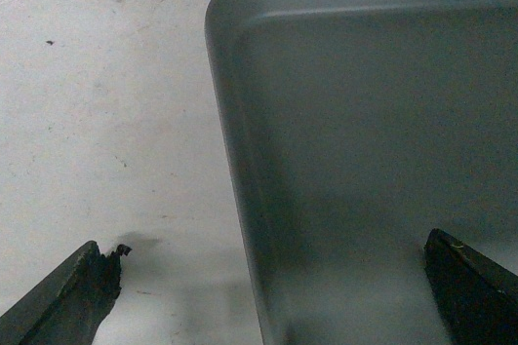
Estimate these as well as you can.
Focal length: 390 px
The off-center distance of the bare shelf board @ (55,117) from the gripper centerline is 0.06 m left.
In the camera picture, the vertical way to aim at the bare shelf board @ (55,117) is up.
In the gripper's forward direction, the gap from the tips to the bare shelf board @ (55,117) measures 0.04 m.
